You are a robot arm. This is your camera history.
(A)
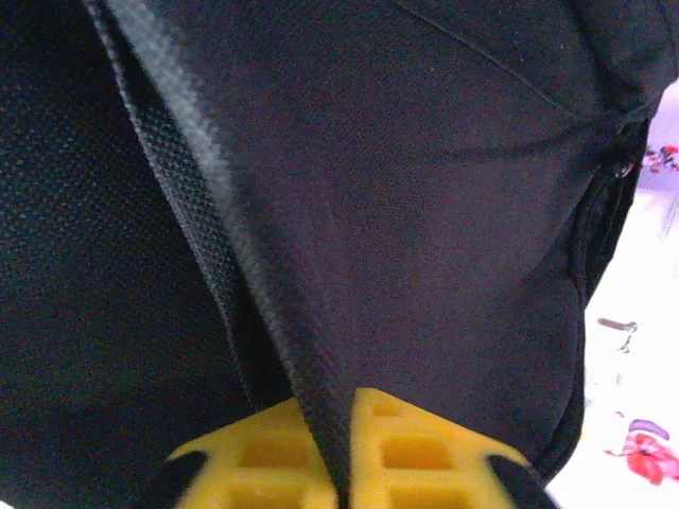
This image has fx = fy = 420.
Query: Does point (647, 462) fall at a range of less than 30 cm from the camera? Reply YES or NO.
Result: NO.
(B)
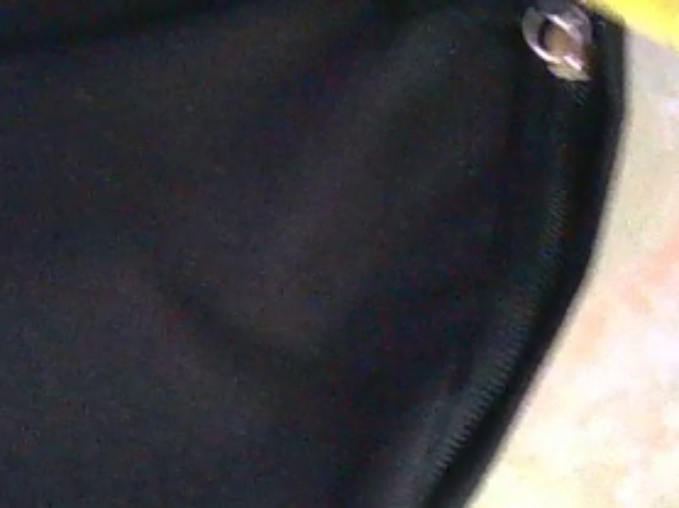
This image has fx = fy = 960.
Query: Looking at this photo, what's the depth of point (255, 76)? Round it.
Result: 24 cm.
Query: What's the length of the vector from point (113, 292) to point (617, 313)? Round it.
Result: 15 cm.
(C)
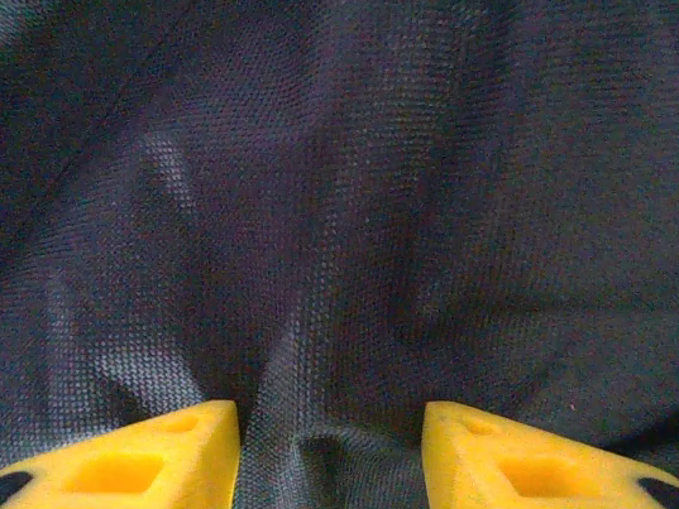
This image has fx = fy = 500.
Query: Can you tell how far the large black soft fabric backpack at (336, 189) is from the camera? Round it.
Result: 9 cm.
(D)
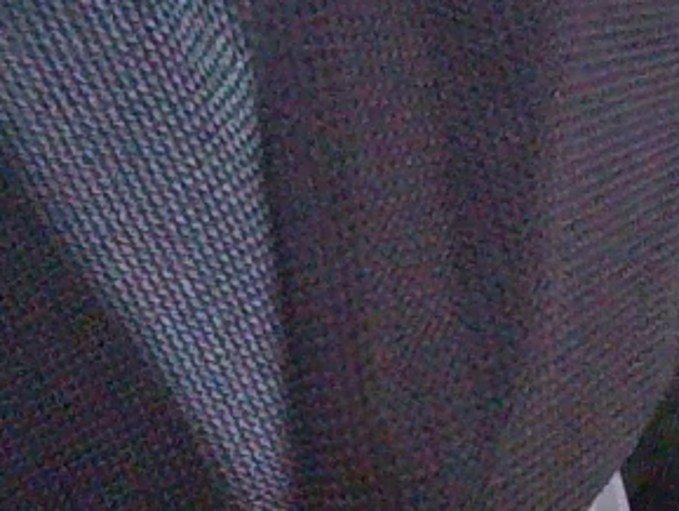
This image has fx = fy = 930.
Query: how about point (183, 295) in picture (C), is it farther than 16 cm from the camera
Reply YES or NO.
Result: NO.
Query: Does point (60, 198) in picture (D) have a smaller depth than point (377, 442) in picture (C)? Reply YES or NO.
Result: YES.
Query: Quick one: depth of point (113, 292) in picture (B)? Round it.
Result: 22 cm.
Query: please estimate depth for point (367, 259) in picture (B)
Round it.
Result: 25 cm.
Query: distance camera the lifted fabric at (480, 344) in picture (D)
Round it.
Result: 8 cm.
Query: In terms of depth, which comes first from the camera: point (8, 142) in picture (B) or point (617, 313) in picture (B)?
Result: Point (8, 142) in picture (B).
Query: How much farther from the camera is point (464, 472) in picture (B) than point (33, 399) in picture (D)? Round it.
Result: 18 cm.
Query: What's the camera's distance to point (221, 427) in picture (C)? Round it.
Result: 8 cm.
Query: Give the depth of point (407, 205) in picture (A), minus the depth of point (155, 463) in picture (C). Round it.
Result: 6 cm.
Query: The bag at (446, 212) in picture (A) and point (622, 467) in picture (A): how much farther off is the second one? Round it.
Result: 47 cm.
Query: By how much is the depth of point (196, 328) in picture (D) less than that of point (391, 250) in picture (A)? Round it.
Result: 5 cm.
